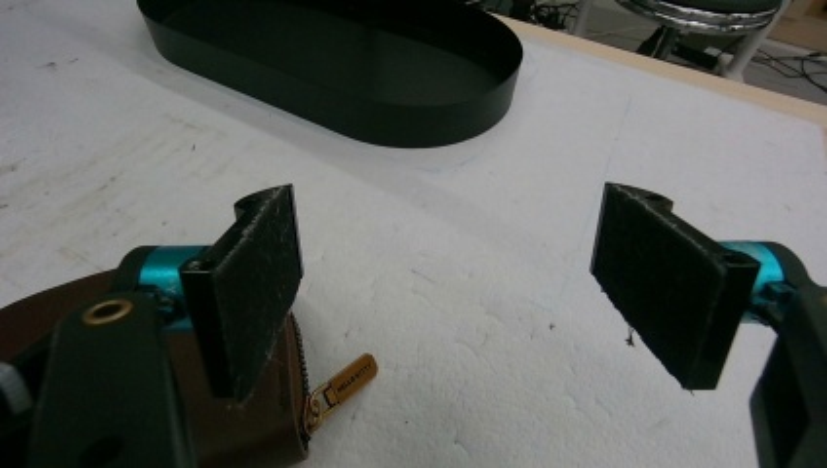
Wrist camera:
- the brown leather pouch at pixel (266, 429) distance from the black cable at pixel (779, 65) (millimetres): 2369
